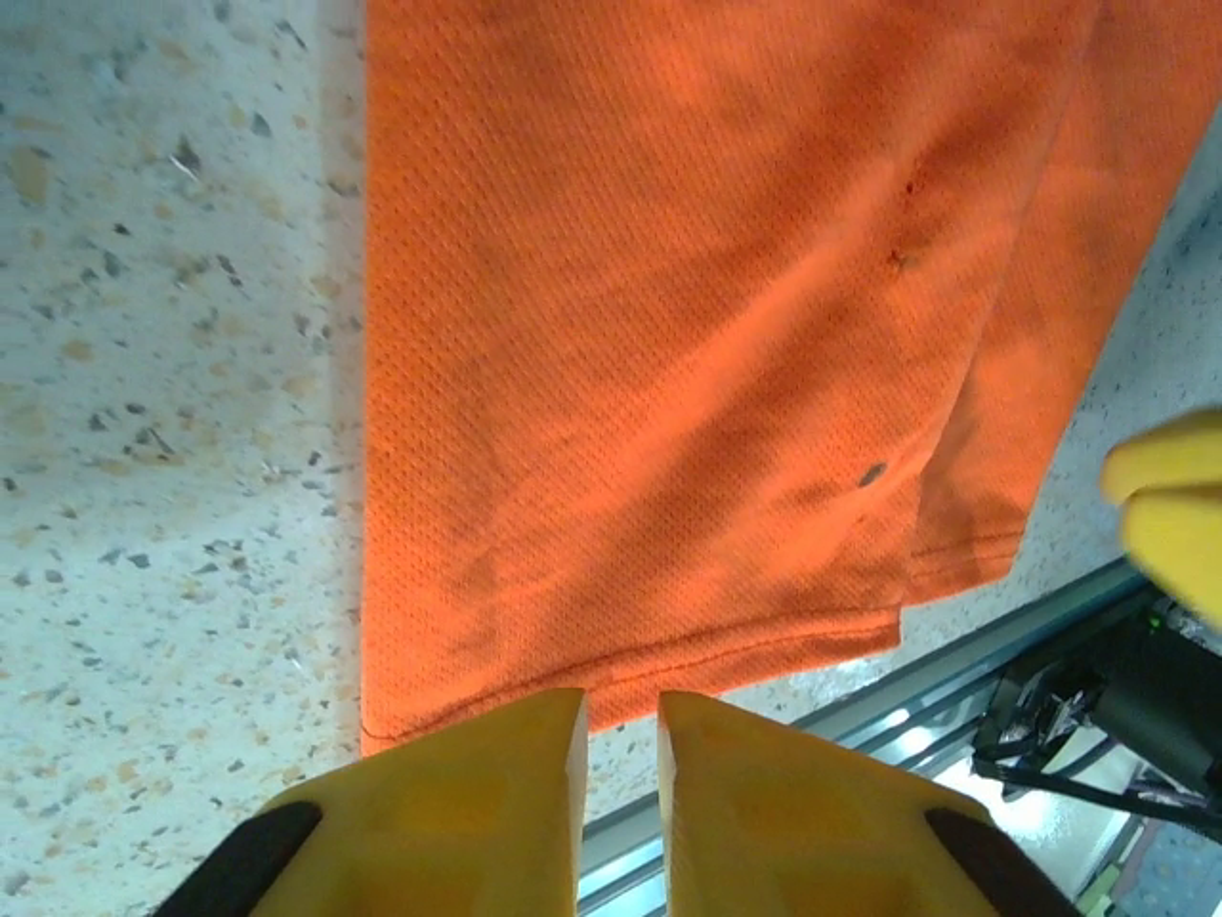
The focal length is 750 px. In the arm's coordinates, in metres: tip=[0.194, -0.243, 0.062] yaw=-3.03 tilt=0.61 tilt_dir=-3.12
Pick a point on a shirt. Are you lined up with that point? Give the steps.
Shirt: at (671, 346)
Spot straight below the gripper: (465, 545)
Offset right in the picture ~ 0.041 m
Offset up in the picture ~ 0.028 m
Picture right, in the arm's axes = (cos(yaw), sin(yaw)) = (cos(-3.03), sin(-3.03)) = (-0.994, -0.111)
Picture up, in the arm's axes = (-sin(yaw), cos(yaw)) = (0.111, -0.994)
Move = offset right * picture right + offset up * picture up = 0.041 * (-0.994, -0.111) + 0.028 * (0.111, -0.994) = (-0.038, -0.032) m
Target = tip + move = (0.194, -0.243) + (-0.038, -0.032) = (0.156, -0.275) m
Length of the move = sqrt((-0.038)**2 + (-0.032)**2) = 0.050 m
Lined up (within 0.02 m)? 0.050 >= 0.02, so no
